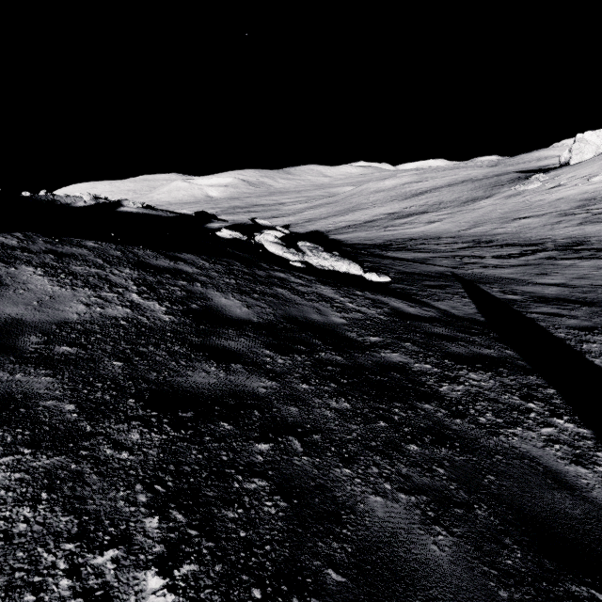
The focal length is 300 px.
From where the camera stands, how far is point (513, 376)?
14.5 feet

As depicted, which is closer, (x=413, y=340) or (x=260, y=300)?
(x=413, y=340)

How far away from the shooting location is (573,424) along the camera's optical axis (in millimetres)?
3496

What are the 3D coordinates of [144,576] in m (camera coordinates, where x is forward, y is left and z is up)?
(1.47, 0.76, -1.34)

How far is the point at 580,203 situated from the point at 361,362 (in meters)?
29.9

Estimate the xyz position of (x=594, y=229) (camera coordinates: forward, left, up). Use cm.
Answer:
(1812, -1770, 433)

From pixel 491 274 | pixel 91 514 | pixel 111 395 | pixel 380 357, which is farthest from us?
pixel 491 274

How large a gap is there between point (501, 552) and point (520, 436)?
5.52 ft

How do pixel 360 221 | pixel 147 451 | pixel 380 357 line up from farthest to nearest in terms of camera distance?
pixel 360 221, pixel 380 357, pixel 147 451

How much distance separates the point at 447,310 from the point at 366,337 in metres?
3.77

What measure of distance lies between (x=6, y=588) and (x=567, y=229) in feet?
86.4

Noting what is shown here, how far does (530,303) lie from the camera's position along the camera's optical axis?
28.6 feet

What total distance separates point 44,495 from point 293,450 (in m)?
1.59

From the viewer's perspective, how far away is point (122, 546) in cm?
157

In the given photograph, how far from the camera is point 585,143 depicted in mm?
33812

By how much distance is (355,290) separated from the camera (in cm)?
797

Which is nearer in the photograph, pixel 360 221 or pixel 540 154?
pixel 360 221

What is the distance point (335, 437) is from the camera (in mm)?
2688

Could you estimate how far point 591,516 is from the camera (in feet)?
7.87

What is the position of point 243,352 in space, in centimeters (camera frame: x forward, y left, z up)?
(391, 75, -67)

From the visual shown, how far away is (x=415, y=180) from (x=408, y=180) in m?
1.83

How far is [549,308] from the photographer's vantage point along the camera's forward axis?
8250 mm

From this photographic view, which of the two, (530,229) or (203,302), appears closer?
(203,302)
